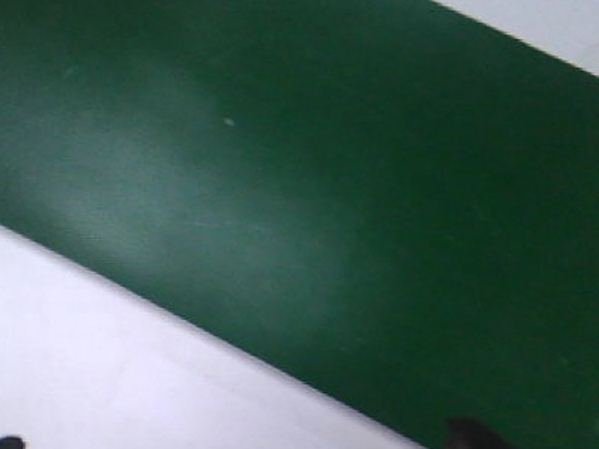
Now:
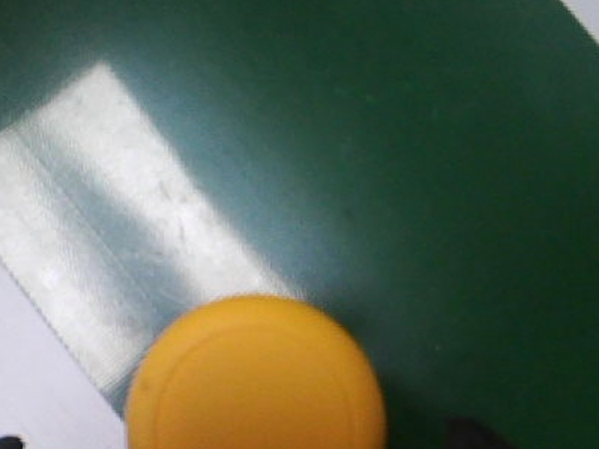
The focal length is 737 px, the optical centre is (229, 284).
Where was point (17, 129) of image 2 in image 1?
out of view
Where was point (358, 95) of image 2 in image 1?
out of view
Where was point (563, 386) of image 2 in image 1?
[78, 2]
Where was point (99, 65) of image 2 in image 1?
out of view
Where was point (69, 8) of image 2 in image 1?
out of view
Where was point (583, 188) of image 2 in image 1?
out of view
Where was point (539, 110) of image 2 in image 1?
out of view
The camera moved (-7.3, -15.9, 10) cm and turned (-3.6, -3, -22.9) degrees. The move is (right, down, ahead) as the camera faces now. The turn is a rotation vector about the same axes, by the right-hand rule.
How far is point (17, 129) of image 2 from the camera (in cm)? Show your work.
Same point in image 1: out of view, so can't triangulate
Depth by eye ≈ 18.8 cm
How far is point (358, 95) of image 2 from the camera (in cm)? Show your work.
Same point in image 1: out of view, so can't triangulate
Depth by eye ≈ 18.5 cm
